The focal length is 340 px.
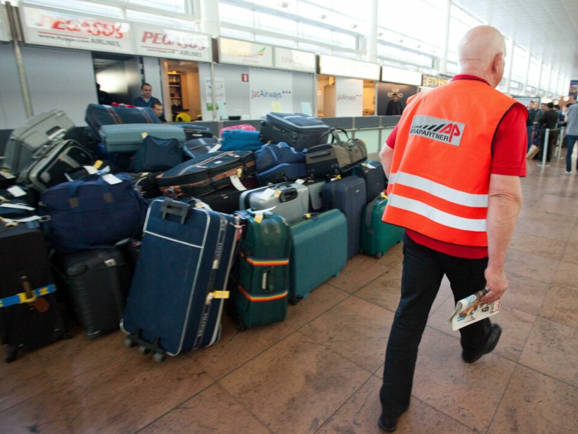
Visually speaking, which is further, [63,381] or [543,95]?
[543,95]

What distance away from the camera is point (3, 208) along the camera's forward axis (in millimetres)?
2289

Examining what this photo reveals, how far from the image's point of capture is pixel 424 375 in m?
1.83

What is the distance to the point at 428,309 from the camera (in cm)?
137

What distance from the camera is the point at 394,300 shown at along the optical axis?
2.58m

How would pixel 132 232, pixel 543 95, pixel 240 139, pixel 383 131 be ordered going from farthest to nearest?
pixel 543 95
pixel 383 131
pixel 240 139
pixel 132 232

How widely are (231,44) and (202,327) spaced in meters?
6.21

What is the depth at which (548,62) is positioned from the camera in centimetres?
3292

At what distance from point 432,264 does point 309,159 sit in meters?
1.95

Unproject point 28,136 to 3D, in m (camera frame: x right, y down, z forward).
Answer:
(-2.30, -0.71, 3.03)

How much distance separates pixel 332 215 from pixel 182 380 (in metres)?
1.59

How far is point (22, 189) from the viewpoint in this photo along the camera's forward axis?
2626 mm

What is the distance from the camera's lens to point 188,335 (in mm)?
1867

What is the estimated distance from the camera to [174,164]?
120 inches

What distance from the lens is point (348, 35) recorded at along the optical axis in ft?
40.3

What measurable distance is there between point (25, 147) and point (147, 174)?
118cm

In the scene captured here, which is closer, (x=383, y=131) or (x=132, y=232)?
(x=132, y=232)

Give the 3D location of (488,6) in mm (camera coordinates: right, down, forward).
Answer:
(8437, -8906, 14637)

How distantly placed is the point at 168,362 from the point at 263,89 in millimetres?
7742

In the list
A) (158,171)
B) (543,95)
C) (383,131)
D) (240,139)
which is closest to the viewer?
(158,171)

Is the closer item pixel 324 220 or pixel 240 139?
pixel 324 220

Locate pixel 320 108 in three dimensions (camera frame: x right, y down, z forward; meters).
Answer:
(1.09, -3.72, 11.78)

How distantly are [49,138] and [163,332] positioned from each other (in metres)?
2.34
